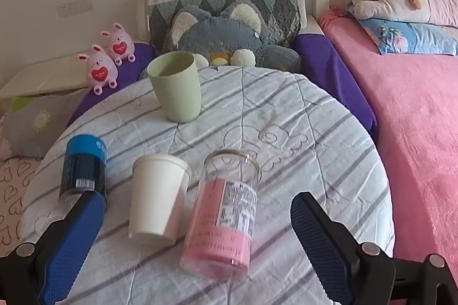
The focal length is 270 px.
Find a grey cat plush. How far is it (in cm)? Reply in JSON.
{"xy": [233, 37], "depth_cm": 99.0}
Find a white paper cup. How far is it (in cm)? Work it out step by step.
Location: (160, 176)
Edge pixels: (157, 245), (163, 154)
Size in the image = √((163 − 157)² + (245 − 154)²) = 91 px
True size ≈ 10.5 cm
Distance = focal length × true size ÷ size in the image = 270 × 10.5 ÷ 91 = 31.2 cm
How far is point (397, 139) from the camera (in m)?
0.53
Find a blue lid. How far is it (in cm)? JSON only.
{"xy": [81, 143], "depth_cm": 36.8}
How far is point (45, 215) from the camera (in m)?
0.34
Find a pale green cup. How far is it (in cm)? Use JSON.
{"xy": [177, 79], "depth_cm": 39.8}
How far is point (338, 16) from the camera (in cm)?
110.2
